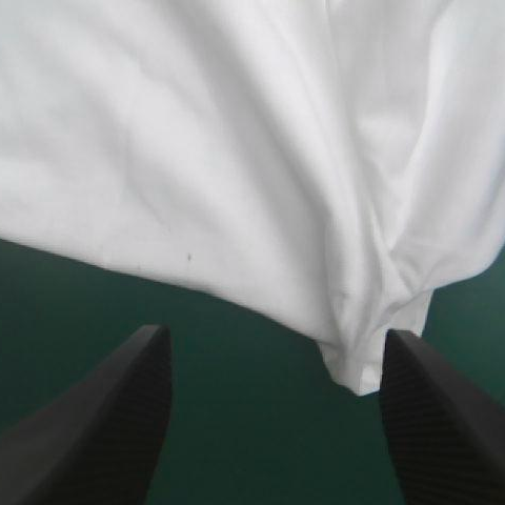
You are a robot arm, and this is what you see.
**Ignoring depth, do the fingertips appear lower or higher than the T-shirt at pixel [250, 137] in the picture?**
lower

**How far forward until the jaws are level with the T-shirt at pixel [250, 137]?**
11.1 cm

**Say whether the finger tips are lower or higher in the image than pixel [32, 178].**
lower

